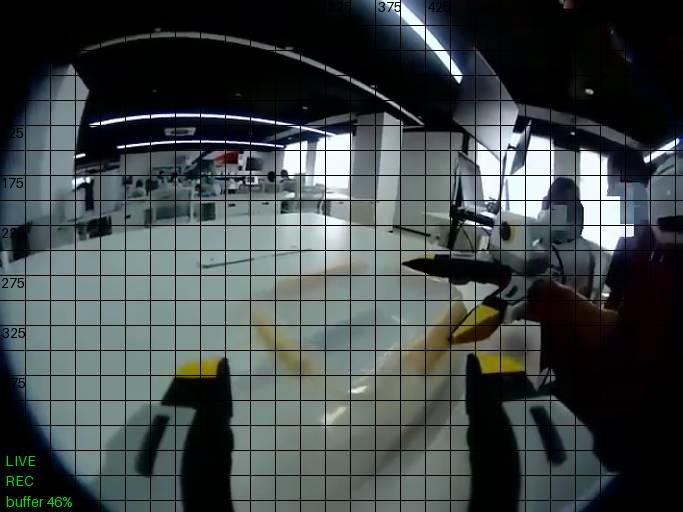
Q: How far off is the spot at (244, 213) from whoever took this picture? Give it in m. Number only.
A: 2.35
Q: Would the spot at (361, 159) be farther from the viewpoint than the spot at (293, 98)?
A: yes
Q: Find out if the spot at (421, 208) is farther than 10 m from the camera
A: no
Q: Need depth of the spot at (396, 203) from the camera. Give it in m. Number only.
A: 5.28
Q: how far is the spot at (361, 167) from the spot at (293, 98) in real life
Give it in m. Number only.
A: 2.16
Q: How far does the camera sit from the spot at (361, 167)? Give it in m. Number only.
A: 4.72
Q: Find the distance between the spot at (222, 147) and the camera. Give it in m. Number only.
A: 5.62
